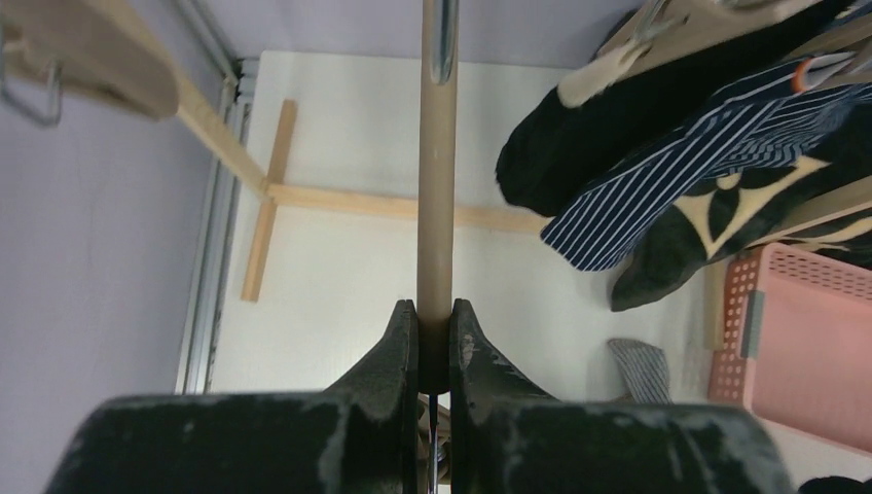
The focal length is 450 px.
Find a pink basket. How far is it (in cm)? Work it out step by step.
Location: (791, 365)
Opposite edges: (789, 426), (816, 255)
Apparent span = sqrt((816 - 789)**2 + (426 - 255)**2) = 173 px
Physical span ~ 22.0 cm
Depth = focal length * physical span / apparent span = 450 * 22.0 / 173 = 57.2 cm
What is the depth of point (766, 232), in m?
0.450
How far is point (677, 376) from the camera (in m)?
0.564
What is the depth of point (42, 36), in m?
0.108
